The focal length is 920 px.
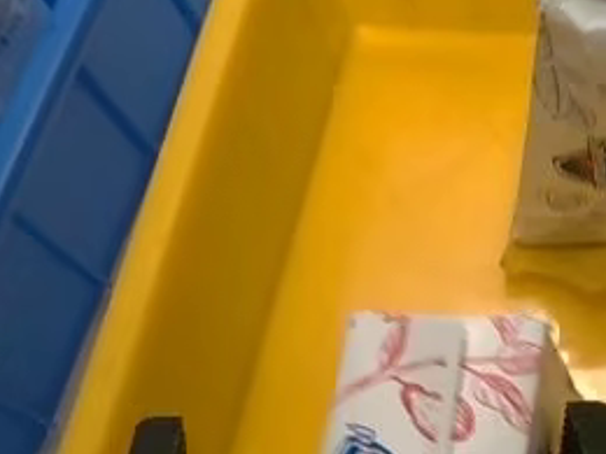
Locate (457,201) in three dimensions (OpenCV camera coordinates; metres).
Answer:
(0.046, -0.007, 0.275)

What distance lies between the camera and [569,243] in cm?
25.4

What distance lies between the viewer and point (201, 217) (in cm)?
23.2

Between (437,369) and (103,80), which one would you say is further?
(103,80)

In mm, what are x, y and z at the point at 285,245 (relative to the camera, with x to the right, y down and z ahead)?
(-5, 6, 279)

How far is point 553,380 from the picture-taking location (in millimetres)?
161

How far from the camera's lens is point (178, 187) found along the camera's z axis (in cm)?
22.4

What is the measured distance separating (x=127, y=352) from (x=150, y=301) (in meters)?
0.013

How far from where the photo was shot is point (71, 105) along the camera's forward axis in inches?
10.29

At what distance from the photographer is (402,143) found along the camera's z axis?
29.0 centimetres

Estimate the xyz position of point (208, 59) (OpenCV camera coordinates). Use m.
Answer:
(-0.024, -0.041, 0.239)

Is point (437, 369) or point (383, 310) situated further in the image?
point (383, 310)

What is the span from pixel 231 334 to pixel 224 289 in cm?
1.4

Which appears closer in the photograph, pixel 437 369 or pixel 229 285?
pixel 437 369

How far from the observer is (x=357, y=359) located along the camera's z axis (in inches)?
5.84

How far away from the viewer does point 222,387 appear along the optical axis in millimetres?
250

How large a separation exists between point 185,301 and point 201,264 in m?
0.011

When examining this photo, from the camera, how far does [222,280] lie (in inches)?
9.65

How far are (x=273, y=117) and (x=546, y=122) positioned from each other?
8.8 centimetres

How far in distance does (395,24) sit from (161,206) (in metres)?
0.119

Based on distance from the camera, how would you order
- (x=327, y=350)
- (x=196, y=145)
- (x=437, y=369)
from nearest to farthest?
1. (x=437, y=369)
2. (x=196, y=145)
3. (x=327, y=350)

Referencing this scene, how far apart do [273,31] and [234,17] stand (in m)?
0.019

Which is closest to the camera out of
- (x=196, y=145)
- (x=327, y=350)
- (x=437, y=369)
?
(x=437, y=369)
